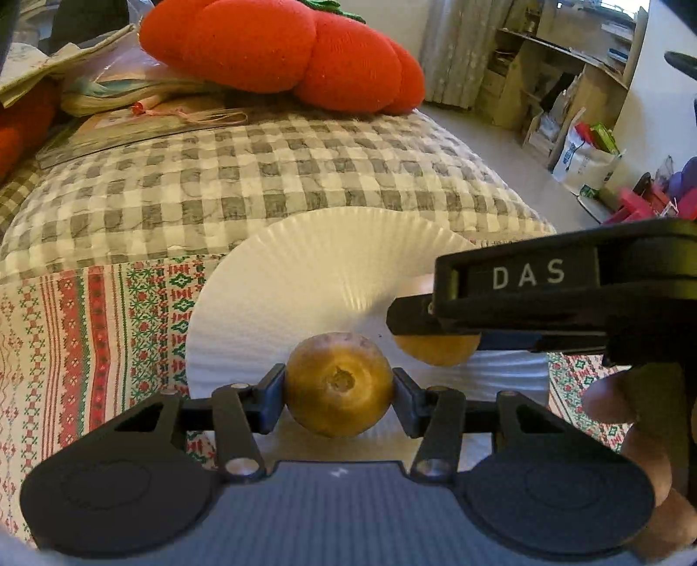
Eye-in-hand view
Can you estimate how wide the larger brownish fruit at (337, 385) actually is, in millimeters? 43
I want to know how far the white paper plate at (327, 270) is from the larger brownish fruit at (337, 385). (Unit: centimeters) 9.9
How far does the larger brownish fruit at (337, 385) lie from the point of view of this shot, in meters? 0.120
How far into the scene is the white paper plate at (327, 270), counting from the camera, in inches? 8.1
